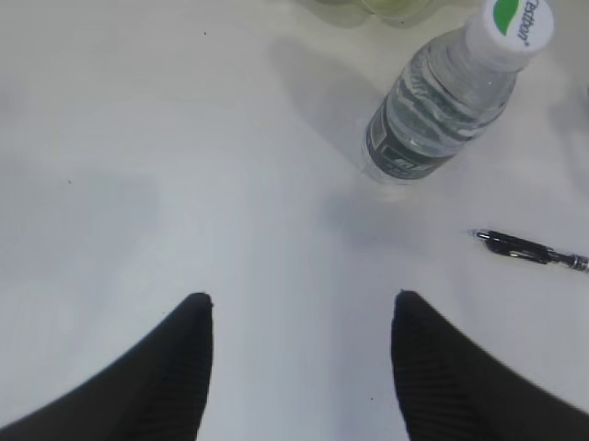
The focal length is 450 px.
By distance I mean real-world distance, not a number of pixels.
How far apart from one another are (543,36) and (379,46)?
0.202 metres

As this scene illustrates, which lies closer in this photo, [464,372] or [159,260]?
[464,372]

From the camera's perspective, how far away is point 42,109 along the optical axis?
0.335m

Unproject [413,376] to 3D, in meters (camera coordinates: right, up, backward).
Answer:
(0.026, -0.038, -0.101)

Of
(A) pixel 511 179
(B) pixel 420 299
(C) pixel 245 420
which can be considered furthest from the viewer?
(A) pixel 511 179

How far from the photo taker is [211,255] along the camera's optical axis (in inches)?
12.78

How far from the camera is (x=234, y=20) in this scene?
1.203 ft

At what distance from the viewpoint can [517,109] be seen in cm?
37.5

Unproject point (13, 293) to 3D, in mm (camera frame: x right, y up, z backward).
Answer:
(-189, -59, -307)

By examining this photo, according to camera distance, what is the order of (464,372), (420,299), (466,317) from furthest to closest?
1. (466,317)
2. (420,299)
3. (464,372)

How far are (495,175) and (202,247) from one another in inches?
9.24

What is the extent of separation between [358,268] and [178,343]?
0.829ft

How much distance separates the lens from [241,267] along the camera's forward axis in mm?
325

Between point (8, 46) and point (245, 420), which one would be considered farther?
point (8, 46)

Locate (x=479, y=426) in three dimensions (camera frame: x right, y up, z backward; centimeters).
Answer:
(2.7, -3.3, -6.8)

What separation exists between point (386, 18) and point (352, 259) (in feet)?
0.674

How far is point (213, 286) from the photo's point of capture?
32.0cm

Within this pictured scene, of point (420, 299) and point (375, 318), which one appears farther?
point (375, 318)

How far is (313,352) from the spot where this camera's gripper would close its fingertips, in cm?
20.9

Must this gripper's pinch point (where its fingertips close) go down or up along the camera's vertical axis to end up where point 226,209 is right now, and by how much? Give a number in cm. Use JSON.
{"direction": "up", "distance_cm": 3.0}

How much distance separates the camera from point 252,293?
32.2 centimetres

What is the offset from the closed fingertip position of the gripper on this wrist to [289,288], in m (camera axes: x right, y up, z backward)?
(-0.006, -0.027, -0.204)

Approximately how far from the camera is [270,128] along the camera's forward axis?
13.79 inches

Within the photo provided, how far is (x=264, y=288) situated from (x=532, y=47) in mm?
219

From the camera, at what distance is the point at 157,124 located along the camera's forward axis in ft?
1.121

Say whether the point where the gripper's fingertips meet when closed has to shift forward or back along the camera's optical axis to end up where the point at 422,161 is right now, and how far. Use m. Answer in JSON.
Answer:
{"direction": "forward", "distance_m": 0.160}

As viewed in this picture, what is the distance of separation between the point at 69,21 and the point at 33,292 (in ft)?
0.675
